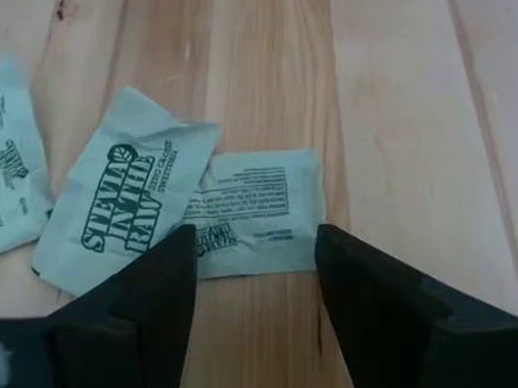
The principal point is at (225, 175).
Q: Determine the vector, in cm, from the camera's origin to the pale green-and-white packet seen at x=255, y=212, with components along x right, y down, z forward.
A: (0.9, 1.1, 11.5)
